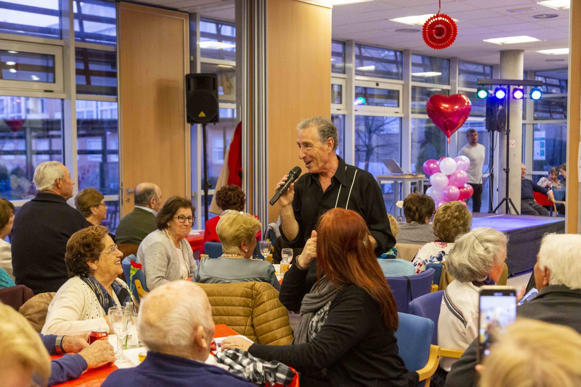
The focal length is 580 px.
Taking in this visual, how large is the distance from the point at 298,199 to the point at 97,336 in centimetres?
141

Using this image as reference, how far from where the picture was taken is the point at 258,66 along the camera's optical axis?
250 inches

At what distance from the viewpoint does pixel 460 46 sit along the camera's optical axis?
37.5ft

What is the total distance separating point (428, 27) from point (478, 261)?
4.35 meters

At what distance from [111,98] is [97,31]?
0.85 m

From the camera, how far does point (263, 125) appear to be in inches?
252

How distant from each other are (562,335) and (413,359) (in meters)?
1.80

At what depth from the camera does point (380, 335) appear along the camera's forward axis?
2229mm

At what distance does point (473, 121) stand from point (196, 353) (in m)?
13.6

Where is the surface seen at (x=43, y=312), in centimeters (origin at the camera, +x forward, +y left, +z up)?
(277, 118, -57)

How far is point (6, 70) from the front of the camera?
661cm

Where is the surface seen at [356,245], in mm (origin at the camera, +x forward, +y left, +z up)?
(2229, -254, -200)

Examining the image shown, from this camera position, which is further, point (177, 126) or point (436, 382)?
point (177, 126)

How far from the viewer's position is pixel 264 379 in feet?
6.84

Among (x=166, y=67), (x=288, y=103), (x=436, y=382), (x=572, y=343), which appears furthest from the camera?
(x=166, y=67)

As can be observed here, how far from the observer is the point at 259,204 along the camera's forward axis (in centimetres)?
649

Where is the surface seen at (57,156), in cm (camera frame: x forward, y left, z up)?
(723, 291, 46)

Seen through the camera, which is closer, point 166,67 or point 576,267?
point 576,267

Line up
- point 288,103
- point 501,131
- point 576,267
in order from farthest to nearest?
point 501,131, point 288,103, point 576,267

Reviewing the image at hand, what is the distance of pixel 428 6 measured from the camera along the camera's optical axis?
26.1 feet

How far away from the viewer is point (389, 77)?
11953 millimetres

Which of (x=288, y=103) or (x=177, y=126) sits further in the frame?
(x=177, y=126)

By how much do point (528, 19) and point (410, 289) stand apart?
692 cm
